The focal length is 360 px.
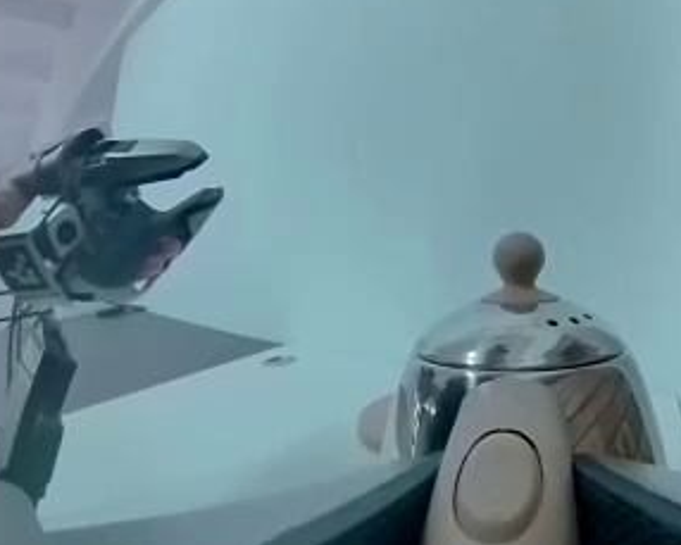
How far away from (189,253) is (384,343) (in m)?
0.764

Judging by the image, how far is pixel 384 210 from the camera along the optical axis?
25.30 inches

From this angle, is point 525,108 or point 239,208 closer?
point 525,108

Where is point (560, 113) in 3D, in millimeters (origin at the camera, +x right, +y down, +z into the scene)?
(289, -234, 409)

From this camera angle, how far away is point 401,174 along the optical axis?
61.3 cm

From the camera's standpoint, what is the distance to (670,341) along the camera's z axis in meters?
0.319

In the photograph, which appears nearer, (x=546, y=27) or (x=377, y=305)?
(x=546, y=27)

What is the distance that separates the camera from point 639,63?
319 millimetres

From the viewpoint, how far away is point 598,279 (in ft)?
1.280

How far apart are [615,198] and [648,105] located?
5.48 inches

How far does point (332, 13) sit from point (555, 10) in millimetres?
498

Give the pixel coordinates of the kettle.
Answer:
[520, 353]

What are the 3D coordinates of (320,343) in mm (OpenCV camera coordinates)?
(-46, 150, 793)

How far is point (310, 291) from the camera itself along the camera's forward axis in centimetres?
79.4

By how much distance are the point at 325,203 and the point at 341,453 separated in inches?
19.33

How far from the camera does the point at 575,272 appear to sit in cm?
41.4

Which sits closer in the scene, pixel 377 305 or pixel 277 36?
pixel 377 305

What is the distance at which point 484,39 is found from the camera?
48.5 cm
